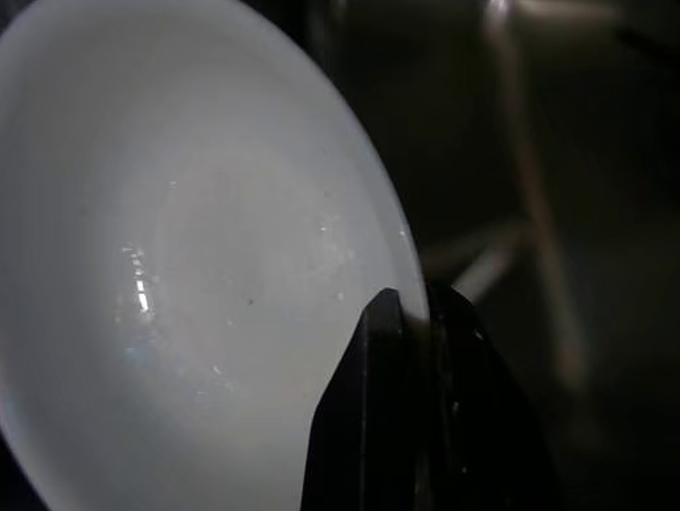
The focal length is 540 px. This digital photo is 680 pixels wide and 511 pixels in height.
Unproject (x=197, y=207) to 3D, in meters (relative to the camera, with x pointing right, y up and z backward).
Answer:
(-0.039, 0.013, -0.150)

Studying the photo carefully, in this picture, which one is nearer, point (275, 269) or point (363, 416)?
point (363, 416)

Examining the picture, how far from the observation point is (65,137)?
0.146m

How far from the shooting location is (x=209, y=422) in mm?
159

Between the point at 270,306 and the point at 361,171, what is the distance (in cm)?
6.7

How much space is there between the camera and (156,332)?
168 millimetres

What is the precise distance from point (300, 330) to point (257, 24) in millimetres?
75

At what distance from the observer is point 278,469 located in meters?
0.144

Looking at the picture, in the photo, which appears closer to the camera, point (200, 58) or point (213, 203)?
point (200, 58)

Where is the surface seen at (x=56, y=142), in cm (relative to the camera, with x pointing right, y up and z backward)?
(-7.6, 3.0, -14.7)

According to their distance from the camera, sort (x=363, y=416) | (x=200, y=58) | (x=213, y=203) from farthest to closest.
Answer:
(x=213, y=203) → (x=200, y=58) → (x=363, y=416)

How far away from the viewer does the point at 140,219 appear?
16.0cm

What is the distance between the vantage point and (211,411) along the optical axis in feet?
0.524

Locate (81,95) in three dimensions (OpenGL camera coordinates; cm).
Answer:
(-6.5, 4.0, -13.8)

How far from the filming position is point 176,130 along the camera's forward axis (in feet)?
0.464

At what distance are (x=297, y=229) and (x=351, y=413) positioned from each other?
2.60 inches

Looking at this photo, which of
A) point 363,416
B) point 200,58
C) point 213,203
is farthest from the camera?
point 213,203

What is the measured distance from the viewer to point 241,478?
0.487 feet

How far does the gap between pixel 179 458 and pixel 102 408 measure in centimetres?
2.9

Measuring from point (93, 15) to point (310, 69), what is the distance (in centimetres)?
6.0

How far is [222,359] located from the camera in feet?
0.518

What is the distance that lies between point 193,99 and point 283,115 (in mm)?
27
